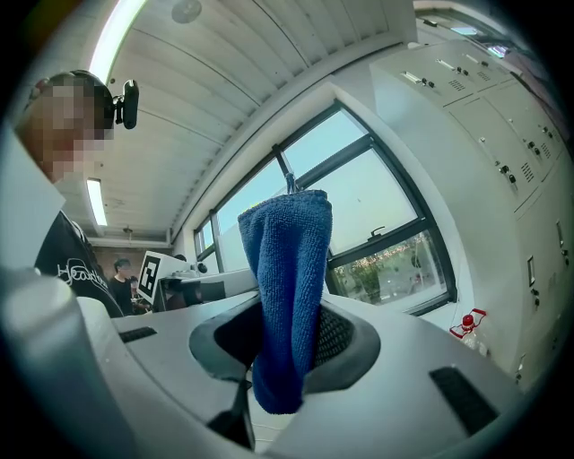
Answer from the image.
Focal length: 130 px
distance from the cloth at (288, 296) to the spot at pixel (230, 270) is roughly 2.25 m
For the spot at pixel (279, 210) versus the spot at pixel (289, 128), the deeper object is the spot at pixel (289, 128).
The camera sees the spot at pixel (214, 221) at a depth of 2.39 m.
